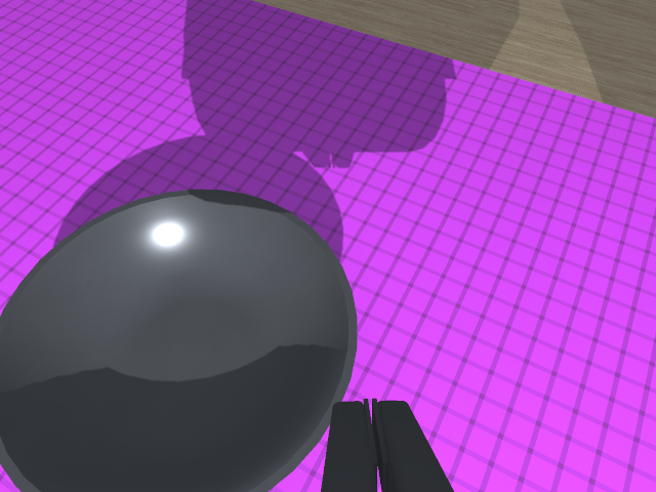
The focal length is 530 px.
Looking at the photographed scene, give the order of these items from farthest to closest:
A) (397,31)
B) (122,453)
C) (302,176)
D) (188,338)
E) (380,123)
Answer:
(397,31) → (380,123) → (302,176) → (188,338) → (122,453)

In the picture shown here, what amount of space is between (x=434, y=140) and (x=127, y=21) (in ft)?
0.719

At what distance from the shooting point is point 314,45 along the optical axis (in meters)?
0.324

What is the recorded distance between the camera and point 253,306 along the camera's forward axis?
0.709 feet

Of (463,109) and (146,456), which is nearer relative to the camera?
(146,456)

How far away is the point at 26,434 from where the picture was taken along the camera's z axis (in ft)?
0.554

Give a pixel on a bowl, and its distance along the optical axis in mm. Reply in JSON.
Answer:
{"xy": [174, 350], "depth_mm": 206}

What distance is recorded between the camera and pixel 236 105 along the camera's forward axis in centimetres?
29.4

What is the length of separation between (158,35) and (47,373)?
9.08 inches

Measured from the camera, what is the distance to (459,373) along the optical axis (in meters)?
0.202

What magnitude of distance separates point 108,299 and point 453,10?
1725mm

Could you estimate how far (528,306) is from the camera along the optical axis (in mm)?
218

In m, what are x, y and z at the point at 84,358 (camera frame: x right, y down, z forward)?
(-0.093, 0.043, 0.200)

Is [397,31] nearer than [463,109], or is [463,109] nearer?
[463,109]

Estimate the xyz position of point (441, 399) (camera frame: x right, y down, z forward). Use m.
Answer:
(0.042, 0.057, 0.197)

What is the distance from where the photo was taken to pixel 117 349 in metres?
0.207

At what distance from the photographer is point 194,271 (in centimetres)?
22.3

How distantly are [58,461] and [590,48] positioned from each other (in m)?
1.751
